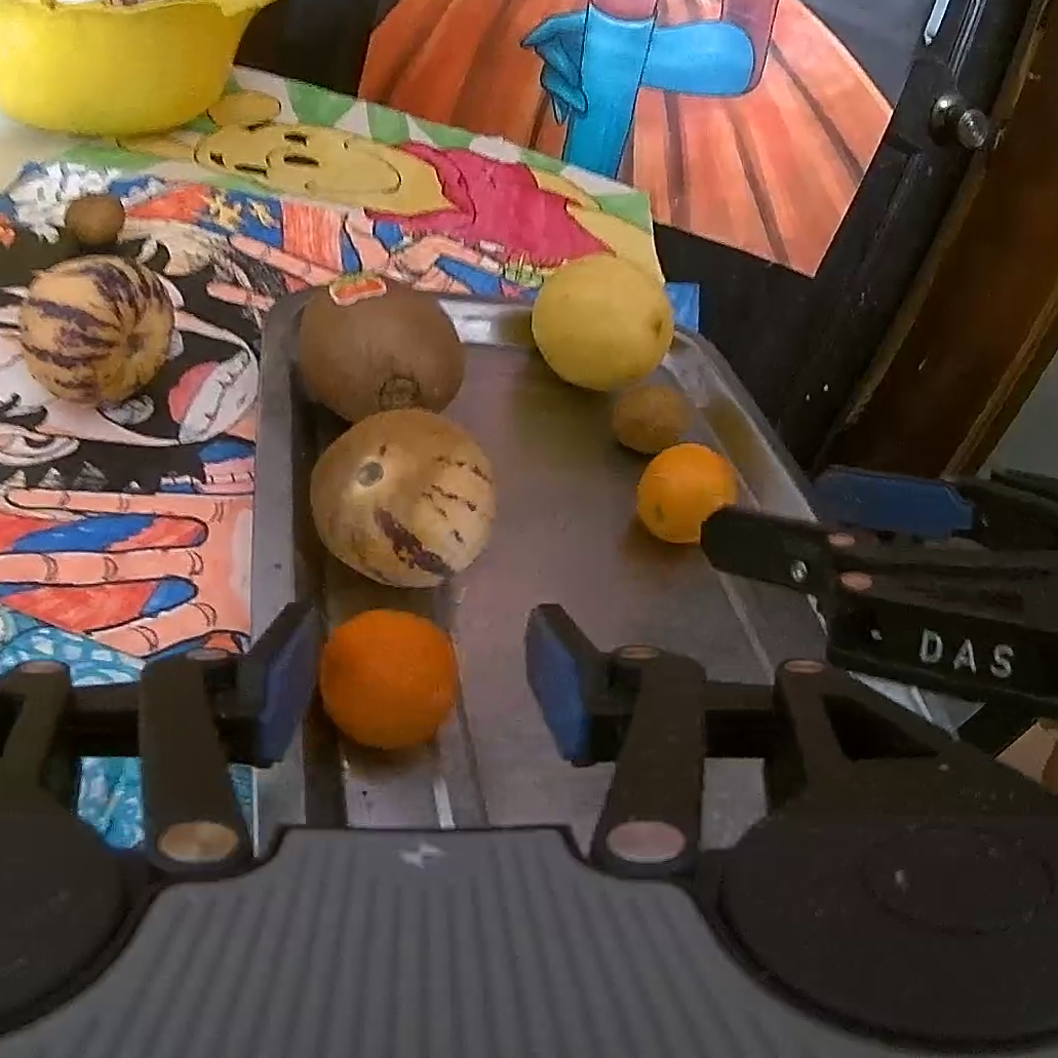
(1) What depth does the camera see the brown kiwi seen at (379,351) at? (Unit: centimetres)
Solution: 24 cm
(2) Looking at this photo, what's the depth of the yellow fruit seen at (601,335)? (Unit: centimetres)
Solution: 28 cm
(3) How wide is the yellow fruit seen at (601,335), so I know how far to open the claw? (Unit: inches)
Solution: 2 in
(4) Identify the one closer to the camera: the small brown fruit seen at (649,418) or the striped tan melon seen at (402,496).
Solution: the striped tan melon
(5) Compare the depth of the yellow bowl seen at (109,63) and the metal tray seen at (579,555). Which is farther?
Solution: the yellow bowl
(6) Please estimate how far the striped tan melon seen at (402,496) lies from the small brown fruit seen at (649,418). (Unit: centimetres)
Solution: 13 cm
